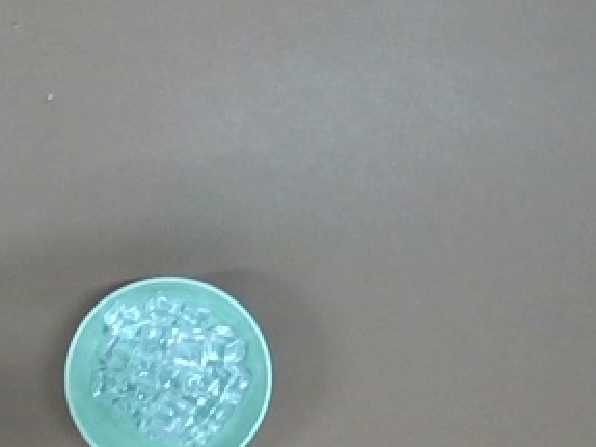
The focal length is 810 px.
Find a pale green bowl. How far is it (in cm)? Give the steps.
Location: (111, 433)
Edges: (65, 378), (271, 378)
Span in the image = 271 − 65 = 206 px
Actual span ≈ 13.5 cm
Depth = focal length × actual span ÷ span in the image = 810 × 13.5 ÷ 206 = 53.1 cm
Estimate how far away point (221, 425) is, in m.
0.550
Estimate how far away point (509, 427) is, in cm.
59.3
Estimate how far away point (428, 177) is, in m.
0.574
